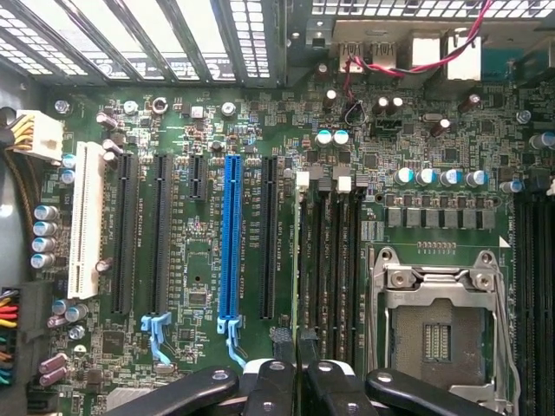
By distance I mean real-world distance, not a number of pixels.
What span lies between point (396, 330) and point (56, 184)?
213mm

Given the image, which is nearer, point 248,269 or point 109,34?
point 109,34

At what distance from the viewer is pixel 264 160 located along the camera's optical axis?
0.191 m

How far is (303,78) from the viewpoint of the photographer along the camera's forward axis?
20.0 cm

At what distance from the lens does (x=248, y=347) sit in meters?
0.192

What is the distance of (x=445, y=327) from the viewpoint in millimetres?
188

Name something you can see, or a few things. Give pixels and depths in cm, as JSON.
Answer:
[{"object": "raised CPU socket", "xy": [442, 321], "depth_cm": 18.8}, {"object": "ram", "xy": [299, 259], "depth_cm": 19.3}]

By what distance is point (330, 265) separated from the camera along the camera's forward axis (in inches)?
7.57

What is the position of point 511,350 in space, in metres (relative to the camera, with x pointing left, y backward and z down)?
(-0.130, -0.187, 0.077)

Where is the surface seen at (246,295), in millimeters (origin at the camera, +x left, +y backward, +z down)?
(17, -194, 47)

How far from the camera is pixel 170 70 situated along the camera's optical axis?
0.607 feet

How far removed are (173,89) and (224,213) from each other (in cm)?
8.2

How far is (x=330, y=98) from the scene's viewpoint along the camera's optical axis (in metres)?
0.187

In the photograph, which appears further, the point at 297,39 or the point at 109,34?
the point at 297,39

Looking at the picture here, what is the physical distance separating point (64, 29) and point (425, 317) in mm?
228

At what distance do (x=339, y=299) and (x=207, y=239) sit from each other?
0.269ft

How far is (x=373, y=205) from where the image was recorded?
19.5 cm
